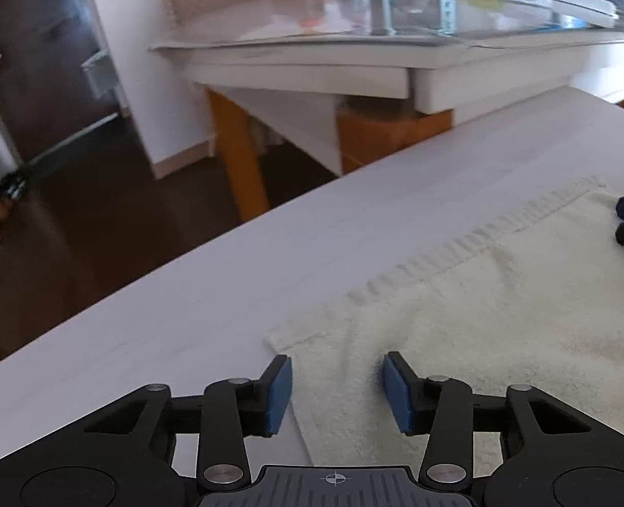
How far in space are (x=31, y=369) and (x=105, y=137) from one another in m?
2.803

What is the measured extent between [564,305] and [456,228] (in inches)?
3.37

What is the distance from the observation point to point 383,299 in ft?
0.647

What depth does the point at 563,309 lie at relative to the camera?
0.547ft

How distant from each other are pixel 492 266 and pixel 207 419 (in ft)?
0.582

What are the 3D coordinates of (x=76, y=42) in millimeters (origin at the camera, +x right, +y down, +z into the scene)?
(-1832, -1635, 2156)

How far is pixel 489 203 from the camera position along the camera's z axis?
0.790 ft

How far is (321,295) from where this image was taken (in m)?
0.207

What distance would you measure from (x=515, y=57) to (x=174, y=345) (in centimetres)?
37.5

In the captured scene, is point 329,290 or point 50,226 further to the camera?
point 50,226

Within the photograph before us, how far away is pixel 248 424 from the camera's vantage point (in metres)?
0.101

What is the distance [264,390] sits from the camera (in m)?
0.110

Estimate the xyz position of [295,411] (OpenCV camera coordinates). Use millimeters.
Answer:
(-8, 70, 159)

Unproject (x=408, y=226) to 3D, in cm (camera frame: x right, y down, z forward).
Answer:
(6.1, -1.7, 23.6)

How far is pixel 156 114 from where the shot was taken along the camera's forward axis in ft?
5.054

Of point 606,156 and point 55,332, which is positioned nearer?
point 55,332

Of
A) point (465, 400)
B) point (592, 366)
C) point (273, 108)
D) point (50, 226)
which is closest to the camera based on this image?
point (465, 400)

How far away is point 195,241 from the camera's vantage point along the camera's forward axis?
4.331 ft

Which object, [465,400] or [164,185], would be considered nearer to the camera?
[465,400]

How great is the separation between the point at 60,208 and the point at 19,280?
0.555 metres

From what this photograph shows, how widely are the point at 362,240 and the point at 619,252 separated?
17.4 centimetres

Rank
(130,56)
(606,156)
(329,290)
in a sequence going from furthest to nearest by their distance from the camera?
(130,56), (606,156), (329,290)

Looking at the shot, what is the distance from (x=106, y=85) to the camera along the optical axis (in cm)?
205.5
